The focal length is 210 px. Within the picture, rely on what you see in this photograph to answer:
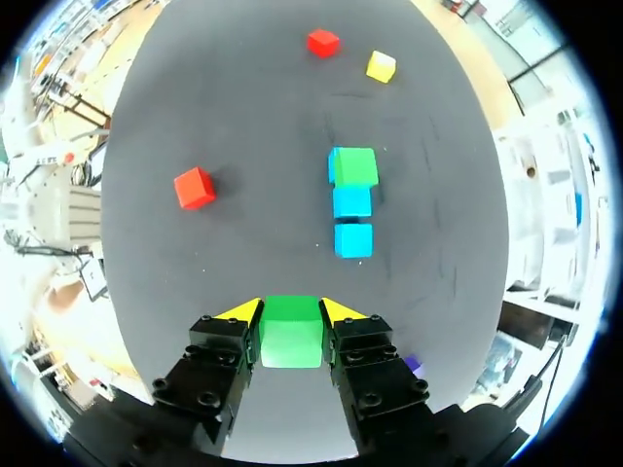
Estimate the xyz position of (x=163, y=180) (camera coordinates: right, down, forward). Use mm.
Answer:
(-161, -55, 202)

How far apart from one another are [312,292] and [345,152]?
5.54 inches

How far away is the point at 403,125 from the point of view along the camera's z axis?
0.696ft

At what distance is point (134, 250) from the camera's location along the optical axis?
20.0cm

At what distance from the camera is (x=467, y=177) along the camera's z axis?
0.705 ft

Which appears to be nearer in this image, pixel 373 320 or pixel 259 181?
pixel 373 320

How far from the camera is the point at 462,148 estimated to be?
0.705ft

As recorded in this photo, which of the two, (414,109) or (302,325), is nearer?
(302,325)

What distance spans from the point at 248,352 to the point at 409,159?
247mm

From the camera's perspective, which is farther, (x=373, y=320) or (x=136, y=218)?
(x=136, y=218)

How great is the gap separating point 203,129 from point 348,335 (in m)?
0.244

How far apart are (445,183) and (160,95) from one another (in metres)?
0.413

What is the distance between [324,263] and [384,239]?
7.1 cm

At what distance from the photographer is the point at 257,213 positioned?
20.6 centimetres

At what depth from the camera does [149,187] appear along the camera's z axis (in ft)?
0.661

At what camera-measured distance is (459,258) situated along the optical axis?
214 mm

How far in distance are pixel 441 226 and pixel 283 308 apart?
22.4 cm

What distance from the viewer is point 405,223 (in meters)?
0.212

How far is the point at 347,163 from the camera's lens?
15.1cm

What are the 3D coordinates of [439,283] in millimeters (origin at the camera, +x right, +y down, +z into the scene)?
(181, 73, 213)

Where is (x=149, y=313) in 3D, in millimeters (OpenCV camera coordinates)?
(-197, 115, 201)
